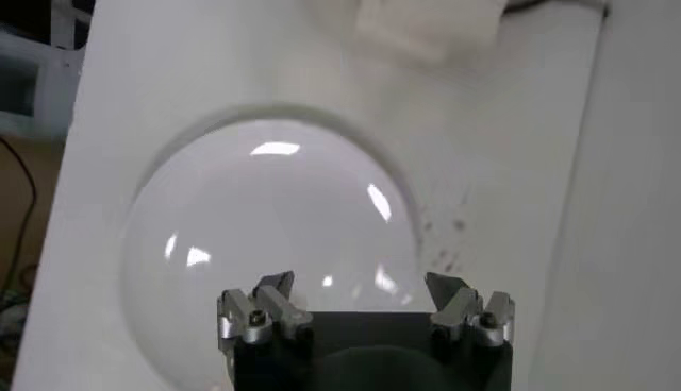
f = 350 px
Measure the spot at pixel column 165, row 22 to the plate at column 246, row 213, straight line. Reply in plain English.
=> In the real scene, the spot at pixel column 165, row 22 and the plate at column 246, row 213 are separated by 8.5 in, point to point.
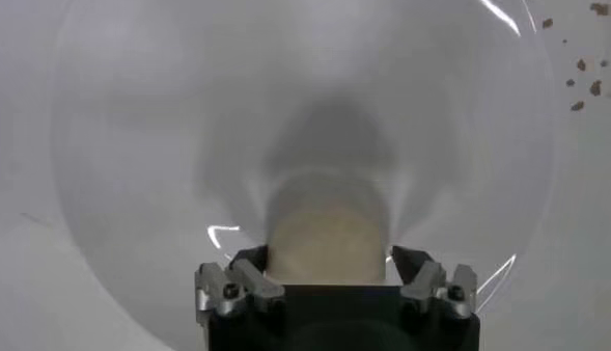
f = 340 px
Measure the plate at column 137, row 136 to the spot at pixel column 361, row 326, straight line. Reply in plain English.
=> In the real scene, the plate at column 137, row 136 and the spot at pixel column 361, row 326 are separated by 7.0 in, point to point.
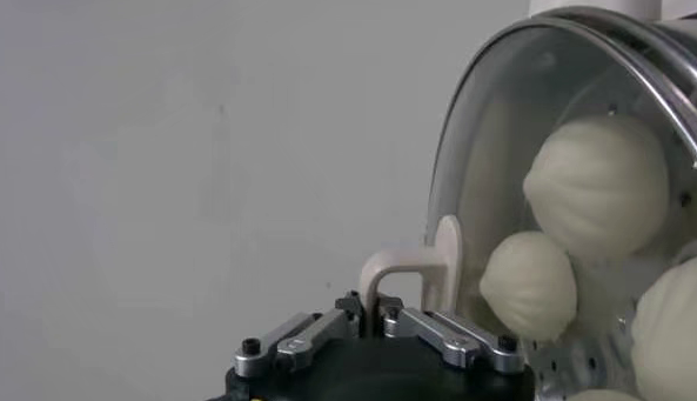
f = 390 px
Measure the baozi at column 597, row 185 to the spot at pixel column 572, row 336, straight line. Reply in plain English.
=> In the real scene, the baozi at column 597, row 185 and the spot at pixel column 572, row 336 are separated by 5.4 in, point to point.
